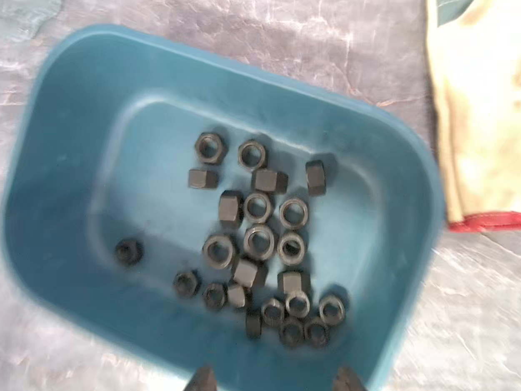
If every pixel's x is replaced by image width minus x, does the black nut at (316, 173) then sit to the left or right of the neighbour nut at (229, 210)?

left

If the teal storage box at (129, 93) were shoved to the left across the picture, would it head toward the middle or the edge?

the edge

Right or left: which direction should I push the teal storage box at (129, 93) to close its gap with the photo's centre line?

right

